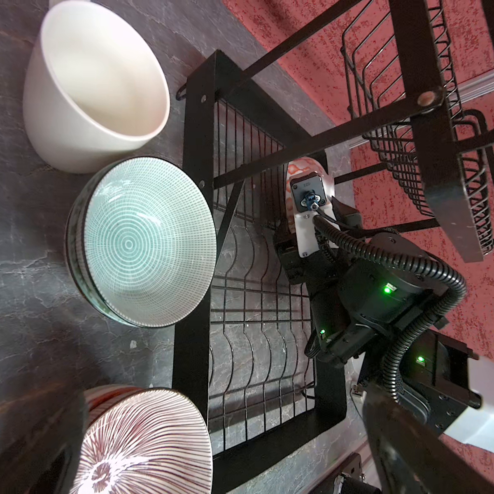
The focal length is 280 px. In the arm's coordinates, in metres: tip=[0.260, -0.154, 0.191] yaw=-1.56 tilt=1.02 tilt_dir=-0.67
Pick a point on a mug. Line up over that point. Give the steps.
Mug: at (95, 93)
Spot straight below the gripper: (55, 360)
Gap right in the picture ≈ -0.011 m, after correcting for the viewing angle (in raw pixels, the point is right of the landing spot)
Gap up in the picture ≈ 0.197 m
Picture right, in the arm's axes = (cos(yaw), sin(yaw)) = (cos(-1.56), sin(-1.56)) = (0.011, -1.000)
Picture up, in the arm's axes = (-sin(yaw), cos(yaw)) = (1.000, 0.011)
Move = gap right × picture right + gap up × picture up = -0.011 × (0.011, -1.000) + 0.197 × (1.000, 0.011) = (0.197, 0.013) m
Goal = tip + move = (0.260, -0.154) + (0.197, 0.013) = (0.457, -0.141) m
Length of the move = √(0.197² + 0.013²) = 0.197 m
Lined up already (within 0.02 m)? 0.197 ≥ 0.02, so no
